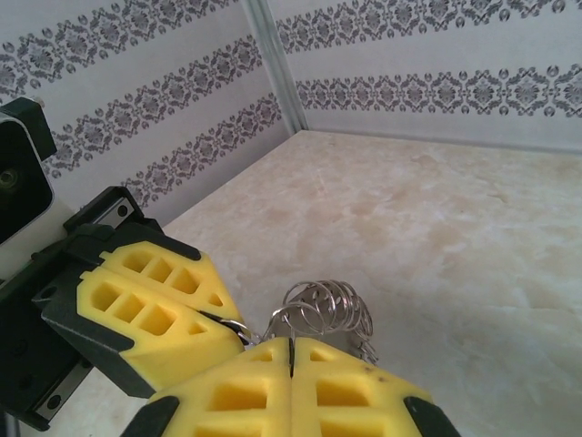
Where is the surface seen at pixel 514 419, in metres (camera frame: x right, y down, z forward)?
(0.166, 0.147, 0.264)

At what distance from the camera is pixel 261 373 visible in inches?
2.83

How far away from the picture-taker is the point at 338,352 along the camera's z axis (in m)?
0.081

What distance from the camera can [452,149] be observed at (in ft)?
1.902

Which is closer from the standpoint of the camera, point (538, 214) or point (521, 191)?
point (538, 214)

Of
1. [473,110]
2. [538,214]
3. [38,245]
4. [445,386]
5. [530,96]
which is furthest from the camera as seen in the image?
[473,110]

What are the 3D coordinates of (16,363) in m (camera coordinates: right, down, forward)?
(-0.106, 0.055, 0.137)

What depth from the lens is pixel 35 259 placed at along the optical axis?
146mm

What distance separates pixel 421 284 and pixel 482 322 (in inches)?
2.88

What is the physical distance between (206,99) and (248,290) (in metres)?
0.467

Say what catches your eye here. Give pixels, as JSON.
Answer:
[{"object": "coil", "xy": [326, 309]}]

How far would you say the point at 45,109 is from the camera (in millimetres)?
585

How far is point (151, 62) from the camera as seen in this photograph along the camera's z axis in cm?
67.0

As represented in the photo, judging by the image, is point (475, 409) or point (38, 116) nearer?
point (38, 116)

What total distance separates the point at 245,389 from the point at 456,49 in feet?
2.004

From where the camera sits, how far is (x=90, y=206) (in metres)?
0.176

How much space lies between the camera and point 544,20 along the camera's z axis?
1.452ft

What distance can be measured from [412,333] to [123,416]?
1.042 ft
